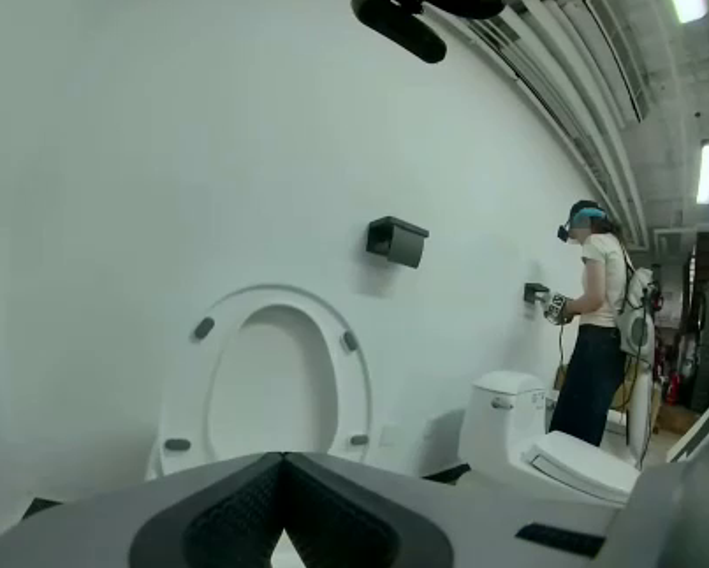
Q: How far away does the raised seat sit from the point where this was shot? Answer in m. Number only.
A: 0.399
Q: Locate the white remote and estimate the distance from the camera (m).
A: White remote not visible
